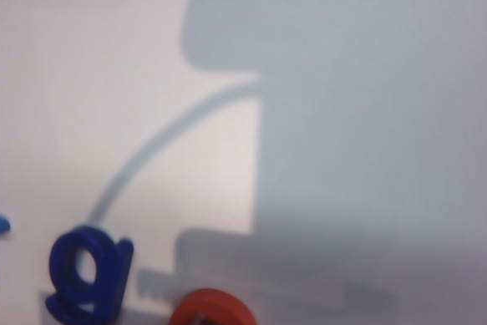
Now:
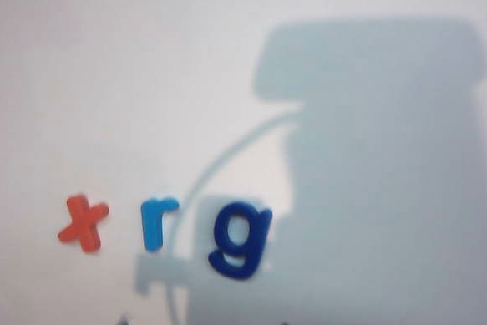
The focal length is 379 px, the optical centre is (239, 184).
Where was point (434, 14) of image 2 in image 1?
out of view
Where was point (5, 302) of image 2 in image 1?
out of view
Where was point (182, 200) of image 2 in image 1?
[17, 220]
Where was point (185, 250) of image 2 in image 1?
[26, 286]
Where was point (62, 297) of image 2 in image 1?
out of view
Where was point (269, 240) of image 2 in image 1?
[131, 279]
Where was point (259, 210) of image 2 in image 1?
[115, 240]
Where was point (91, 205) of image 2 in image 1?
out of view
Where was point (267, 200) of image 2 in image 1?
[126, 224]
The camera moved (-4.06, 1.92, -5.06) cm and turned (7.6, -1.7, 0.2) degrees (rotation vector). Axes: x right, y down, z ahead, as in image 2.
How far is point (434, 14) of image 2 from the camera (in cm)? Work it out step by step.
In image 1: out of view, so can't triangulate
Estimated depth ≈ 13.6 cm
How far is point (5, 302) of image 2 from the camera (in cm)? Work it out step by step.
In image 1: out of view, so can't triangulate
Estimated depth ≈ 20.0 cm
